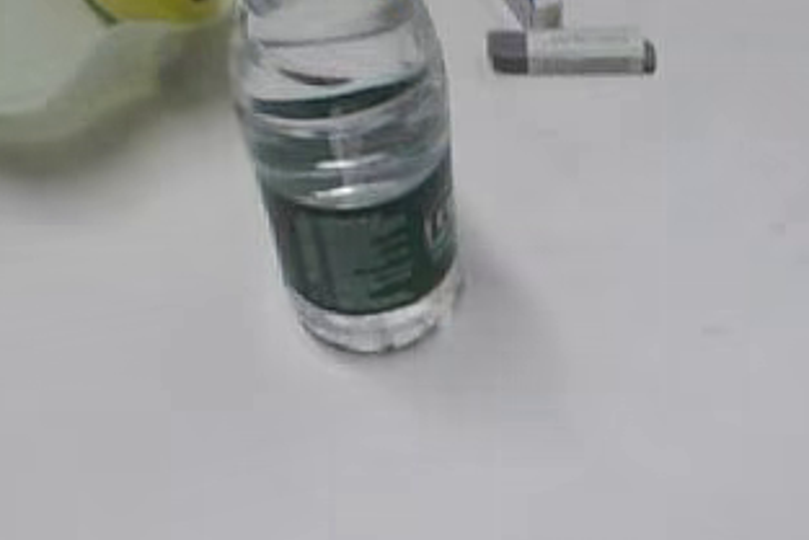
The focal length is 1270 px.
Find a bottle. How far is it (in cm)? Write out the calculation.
Location: (337, 60)
Edge pixels: (239, 103), (443, 69)
Size in pixels = √((443 - 239)² + (103 - 69)²) = 207 px
Actual size ≈ 5.4 cm
Distance from the camera = focal length × actual size / size in pixels = 1270 × 5.4 / 207 = 33.1 cm
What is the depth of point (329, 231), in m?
0.357
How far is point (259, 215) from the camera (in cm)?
45.0
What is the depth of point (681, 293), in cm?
42.5
